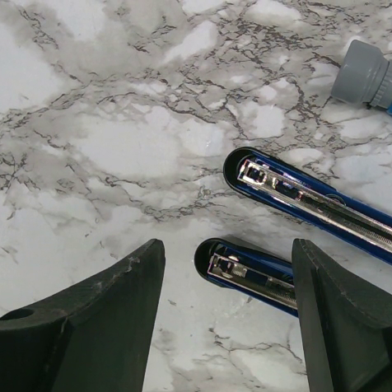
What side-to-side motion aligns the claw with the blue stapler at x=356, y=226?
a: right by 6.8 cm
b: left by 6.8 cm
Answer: a
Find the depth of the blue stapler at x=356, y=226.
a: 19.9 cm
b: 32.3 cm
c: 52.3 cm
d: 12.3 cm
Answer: a
